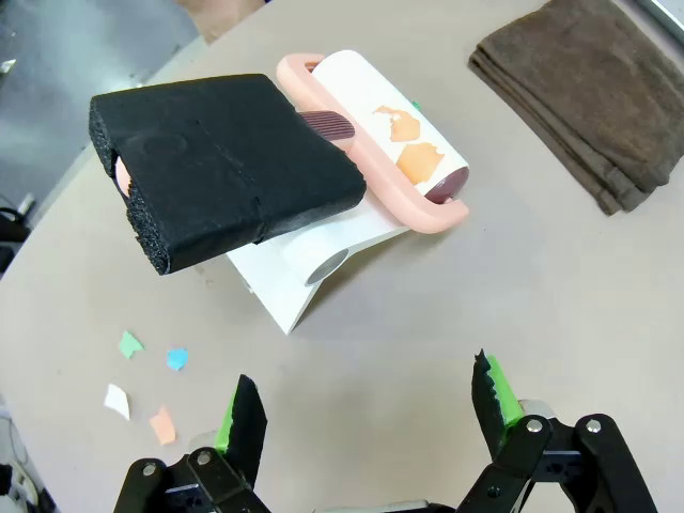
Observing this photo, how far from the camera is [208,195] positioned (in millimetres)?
109

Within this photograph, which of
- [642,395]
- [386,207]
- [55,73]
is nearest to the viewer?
[386,207]

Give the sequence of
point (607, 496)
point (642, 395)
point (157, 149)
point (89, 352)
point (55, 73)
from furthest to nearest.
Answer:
1. point (55, 73)
2. point (89, 352)
3. point (642, 395)
4. point (157, 149)
5. point (607, 496)

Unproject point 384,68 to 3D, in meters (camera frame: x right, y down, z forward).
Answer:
(0.026, -0.154, 0.258)

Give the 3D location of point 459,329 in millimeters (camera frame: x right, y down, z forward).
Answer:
(68, 33, 231)

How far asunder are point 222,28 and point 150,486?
0.441 meters

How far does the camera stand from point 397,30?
0.261 meters

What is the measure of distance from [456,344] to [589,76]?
22.8 cm

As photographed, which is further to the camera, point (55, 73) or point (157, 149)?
point (55, 73)

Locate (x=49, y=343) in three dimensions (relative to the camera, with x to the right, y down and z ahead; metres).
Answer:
(-0.274, 0.061, 0.275)

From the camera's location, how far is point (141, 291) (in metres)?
0.265

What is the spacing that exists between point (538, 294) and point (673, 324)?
0.118 m

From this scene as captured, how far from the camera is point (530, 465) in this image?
3.03 inches

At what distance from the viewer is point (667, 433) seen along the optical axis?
19.8 centimetres

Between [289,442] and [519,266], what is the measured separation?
0.619 ft

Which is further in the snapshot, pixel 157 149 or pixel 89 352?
pixel 89 352

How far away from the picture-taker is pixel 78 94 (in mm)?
1054

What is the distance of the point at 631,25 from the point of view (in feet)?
0.751

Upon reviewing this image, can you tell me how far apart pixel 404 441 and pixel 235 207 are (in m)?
0.184

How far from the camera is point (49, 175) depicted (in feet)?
3.889

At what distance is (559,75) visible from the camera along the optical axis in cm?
23.1

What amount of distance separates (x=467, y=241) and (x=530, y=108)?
0.111 meters
